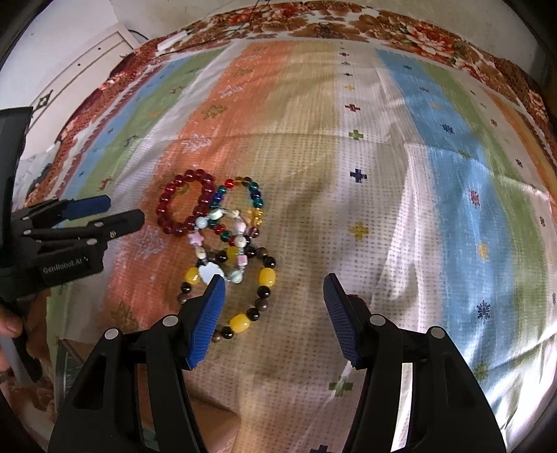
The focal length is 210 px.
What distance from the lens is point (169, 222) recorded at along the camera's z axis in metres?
0.19

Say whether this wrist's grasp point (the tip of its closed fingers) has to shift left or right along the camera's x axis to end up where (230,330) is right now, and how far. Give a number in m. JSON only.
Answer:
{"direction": "left", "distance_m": 0.034}

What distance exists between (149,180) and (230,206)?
0.12 m

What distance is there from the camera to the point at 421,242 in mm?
150

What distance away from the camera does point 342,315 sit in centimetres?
8.4

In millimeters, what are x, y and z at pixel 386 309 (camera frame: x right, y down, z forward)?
(79, 58, 132)

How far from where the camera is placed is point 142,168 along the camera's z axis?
9.22 inches

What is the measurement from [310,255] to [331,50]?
17.90 inches

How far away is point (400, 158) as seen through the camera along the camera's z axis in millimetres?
185

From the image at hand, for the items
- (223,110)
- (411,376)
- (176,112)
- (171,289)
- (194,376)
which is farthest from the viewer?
(176,112)

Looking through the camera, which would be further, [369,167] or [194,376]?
[369,167]

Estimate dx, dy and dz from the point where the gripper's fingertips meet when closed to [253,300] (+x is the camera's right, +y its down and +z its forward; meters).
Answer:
(-0.019, 0.017, 0.022)

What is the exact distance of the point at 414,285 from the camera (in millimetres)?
136

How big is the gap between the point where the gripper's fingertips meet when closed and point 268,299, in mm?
27

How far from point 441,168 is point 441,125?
97 mm

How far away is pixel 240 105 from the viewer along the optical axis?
0.26 m

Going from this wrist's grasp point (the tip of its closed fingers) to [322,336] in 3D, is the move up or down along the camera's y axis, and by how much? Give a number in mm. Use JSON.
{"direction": "down", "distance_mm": 37}

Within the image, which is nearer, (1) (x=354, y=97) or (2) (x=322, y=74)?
(1) (x=354, y=97)

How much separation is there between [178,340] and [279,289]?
0.09 meters

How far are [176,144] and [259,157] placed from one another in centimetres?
12.7

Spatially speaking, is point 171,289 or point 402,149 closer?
point 171,289

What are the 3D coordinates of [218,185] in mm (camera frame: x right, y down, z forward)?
(-59, -43, 205)

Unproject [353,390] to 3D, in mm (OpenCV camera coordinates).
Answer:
(51, 109, 107)

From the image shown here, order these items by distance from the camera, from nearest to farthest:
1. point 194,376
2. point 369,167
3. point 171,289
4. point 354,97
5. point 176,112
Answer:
point 194,376, point 171,289, point 369,167, point 354,97, point 176,112

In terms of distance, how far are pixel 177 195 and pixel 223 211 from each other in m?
0.07

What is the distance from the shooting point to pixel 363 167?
187mm

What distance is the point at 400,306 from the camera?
13.1cm
